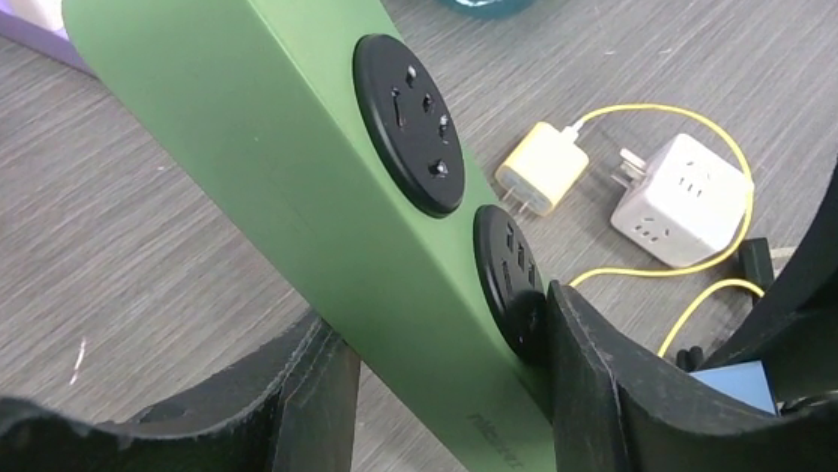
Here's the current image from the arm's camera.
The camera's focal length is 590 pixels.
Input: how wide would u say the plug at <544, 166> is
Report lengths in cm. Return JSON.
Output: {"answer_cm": 4.1}
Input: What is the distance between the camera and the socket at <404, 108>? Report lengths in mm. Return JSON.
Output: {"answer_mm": 103}
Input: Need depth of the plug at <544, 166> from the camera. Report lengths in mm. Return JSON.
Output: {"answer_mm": 364}
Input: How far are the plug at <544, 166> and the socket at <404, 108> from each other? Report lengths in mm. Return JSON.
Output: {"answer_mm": 268}
